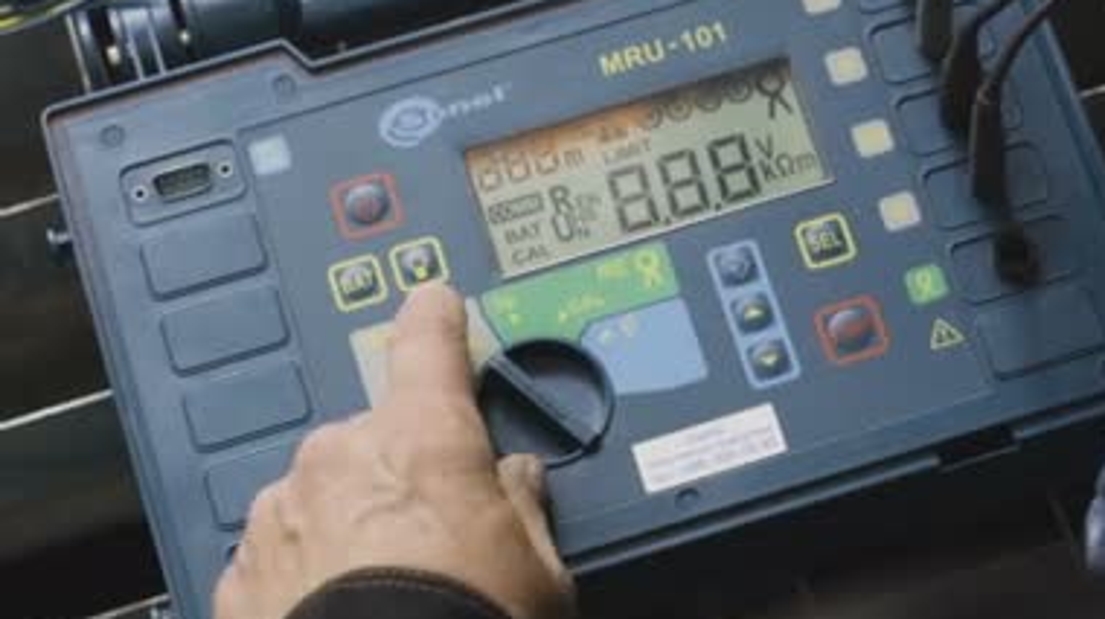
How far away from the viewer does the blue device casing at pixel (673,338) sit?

92.8cm

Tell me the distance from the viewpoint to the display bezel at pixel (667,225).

94.4cm

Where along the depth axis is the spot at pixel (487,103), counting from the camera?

95.6cm

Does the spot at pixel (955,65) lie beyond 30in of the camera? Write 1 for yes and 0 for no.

1

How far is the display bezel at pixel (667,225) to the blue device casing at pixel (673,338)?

3.7cm

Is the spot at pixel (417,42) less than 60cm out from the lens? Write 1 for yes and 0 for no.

0

